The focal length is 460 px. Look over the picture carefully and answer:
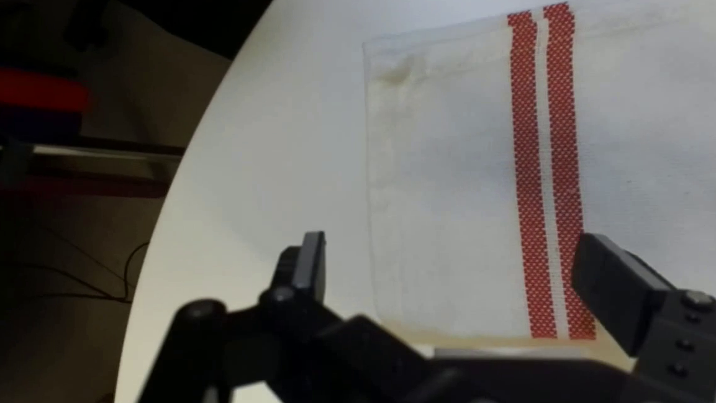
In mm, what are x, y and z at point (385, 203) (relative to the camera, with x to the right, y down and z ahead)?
(14, 1, 221)

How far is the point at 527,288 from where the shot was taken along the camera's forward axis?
19.8 cm

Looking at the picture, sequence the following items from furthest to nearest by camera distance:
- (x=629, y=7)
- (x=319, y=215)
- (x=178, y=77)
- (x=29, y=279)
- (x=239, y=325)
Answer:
1. (x=29, y=279)
2. (x=178, y=77)
3. (x=319, y=215)
4. (x=629, y=7)
5. (x=239, y=325)

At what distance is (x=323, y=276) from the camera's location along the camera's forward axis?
0.14 m

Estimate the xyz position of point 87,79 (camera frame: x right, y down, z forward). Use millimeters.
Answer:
(-795, -360, 1345)

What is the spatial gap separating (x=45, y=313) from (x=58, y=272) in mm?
148

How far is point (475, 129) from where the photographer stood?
0.670 ft

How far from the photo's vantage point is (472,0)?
20.4cm

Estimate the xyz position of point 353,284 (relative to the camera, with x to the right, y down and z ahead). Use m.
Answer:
(-0.002, 0.041, 0.229)

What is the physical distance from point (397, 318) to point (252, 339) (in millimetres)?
122

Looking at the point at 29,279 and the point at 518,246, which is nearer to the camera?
the point at 518,246

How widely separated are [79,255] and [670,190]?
5.040 feet

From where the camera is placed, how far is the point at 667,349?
9.1 centimetres

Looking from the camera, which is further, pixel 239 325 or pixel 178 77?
pixel 178 77

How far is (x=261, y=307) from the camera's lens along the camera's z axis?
0.11 metres

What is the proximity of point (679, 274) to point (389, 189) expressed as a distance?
124 millimetres

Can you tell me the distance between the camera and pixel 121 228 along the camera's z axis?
1305mm

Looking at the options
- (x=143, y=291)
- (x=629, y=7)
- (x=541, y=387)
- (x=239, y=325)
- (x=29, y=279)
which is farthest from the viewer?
(x=29, y=279)

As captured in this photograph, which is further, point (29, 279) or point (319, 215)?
point (29, 279)

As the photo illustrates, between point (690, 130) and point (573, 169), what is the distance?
0.04m

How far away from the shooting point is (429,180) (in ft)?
0.70

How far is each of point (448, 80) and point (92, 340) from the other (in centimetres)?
149.3

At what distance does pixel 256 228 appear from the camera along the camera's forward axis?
9.78 inches
